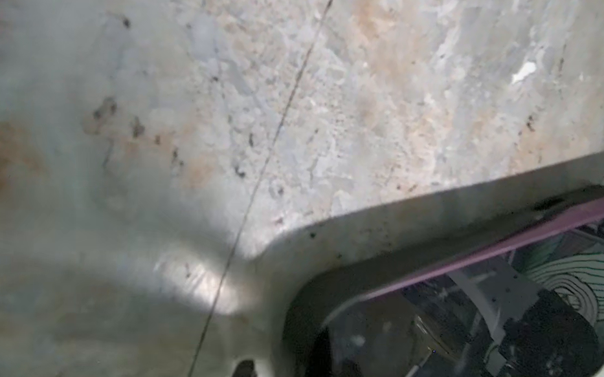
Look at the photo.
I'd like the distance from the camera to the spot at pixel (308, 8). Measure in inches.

around 3.5 inches

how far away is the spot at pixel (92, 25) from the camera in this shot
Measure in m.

around 0.070 metres

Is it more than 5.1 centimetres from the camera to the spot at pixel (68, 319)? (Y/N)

Y

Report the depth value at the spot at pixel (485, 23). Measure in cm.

around 11.7 centimetres

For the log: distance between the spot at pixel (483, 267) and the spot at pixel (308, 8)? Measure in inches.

around 3.2 inches

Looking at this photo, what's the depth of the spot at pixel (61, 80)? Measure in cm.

around 7.1 centimetres

